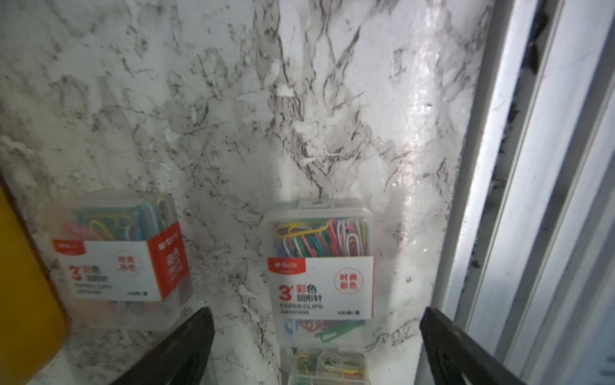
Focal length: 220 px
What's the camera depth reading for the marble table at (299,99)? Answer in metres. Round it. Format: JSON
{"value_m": 0.10}
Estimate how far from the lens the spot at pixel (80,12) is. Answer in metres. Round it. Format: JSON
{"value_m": 0.09}
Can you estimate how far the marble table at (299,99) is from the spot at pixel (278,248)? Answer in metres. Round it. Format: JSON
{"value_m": 0.06}
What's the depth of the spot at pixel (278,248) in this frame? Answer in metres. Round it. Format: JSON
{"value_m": 0.09}
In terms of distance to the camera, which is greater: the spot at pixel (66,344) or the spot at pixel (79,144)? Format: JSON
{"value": "spot at pixel (66,344)"}
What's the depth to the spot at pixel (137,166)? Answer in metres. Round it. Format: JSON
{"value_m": 0.11}
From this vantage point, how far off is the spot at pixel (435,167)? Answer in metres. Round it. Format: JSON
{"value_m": 0.10}
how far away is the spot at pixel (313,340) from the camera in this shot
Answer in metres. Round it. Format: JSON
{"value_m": 0.11}
